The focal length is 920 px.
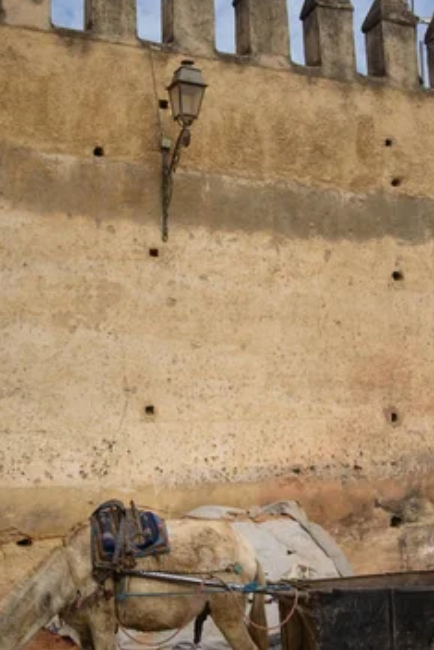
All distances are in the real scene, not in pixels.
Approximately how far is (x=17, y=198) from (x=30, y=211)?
0.59 ft

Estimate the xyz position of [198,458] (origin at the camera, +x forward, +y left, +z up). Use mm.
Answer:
(9718, 194, -1419)

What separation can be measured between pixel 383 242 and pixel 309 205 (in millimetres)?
1053

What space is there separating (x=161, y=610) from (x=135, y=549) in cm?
46

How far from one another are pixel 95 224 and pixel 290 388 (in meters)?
2.80

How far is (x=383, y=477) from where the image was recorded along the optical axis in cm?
1053

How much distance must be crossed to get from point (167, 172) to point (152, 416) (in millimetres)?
2641

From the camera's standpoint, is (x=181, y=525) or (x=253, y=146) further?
(x=253, y=146)

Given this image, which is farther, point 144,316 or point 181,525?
point 144,316

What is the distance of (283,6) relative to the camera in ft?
35.9

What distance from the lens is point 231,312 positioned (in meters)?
10.1

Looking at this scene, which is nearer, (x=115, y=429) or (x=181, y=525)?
(x=181, y=525)

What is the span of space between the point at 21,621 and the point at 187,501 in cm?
407

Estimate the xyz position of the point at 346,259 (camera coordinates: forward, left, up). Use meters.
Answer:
(10.79, -1.53, 0.77)

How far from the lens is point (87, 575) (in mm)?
5959

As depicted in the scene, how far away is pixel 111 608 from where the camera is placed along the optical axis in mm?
5998

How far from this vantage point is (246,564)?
639 centimetres

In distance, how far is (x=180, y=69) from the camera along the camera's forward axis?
9.26 meters

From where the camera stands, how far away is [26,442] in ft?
29.7

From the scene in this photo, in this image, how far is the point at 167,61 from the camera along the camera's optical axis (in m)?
10.3

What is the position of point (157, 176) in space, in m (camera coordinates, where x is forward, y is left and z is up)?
(10.01, 0.64, 1.62)
